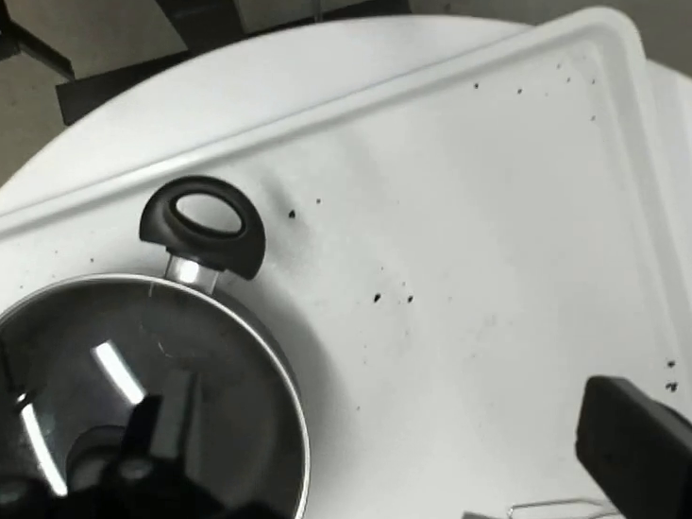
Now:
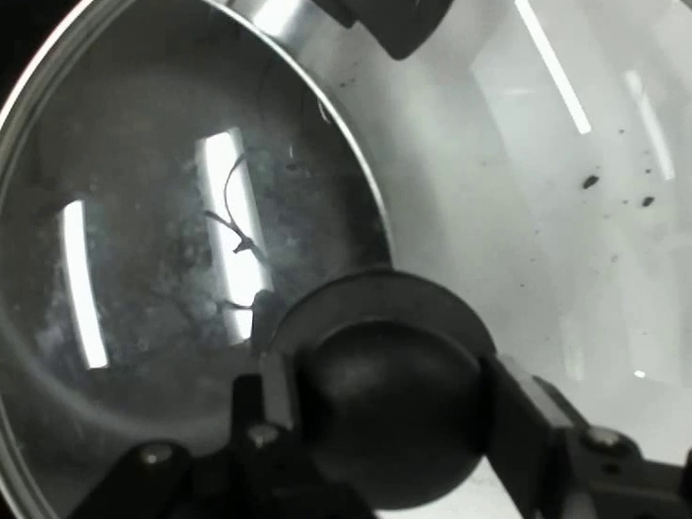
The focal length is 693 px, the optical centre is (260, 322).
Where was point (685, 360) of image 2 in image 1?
[475, 379]
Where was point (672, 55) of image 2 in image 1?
[397, 226]
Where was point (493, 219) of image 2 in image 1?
[341, 334]
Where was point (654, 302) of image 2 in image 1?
[444, 352]
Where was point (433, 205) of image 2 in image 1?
[306, 336]
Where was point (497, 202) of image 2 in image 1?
[339, 324]
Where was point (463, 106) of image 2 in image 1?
[302, 279]
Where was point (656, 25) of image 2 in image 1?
[383, 214]
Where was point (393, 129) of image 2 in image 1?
[269, 302]
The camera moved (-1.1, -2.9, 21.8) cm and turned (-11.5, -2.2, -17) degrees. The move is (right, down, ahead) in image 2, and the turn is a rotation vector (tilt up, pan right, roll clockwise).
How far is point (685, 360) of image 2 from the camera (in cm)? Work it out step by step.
Match in image 1: (475, 379)
Lens distortion: small
Corrected for the turn = (475, 379) rotated by (11.5, 2.2, 17) degrees = (497, 306)
Disparity in x = 497 - 685 = -188 px
Pixels from centre = 497 - 260 = 237 px
Depth = (focal length × move right - pixels from centre × move ahead) / disparity = (693 × (-1.1) - 237 × 21.8) / (-188) = (-762.3 - 5166.6) / (-188) = -5928.9 / (-188) = 31.5 cm
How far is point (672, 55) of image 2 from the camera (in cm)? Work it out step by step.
Match in image 1: (397, 226)
Lens distortion: small
Corrected for the turn = (397, 226) rotated by (11.5, 2.2, 17) degrees = (476, 131)
Disparity in x = 476 - 672 = -196 px
Pixels from centre = 476 - 260 = 216 px
Depth = (focal length × move right - pixels from centre × move ahead) / disparity = (693 × (-1.1) - 216 × 21.8) / (-196) = (-762.3 - 4708.8) / (-196) = -5471.1 / (-196) = 27.9 cm
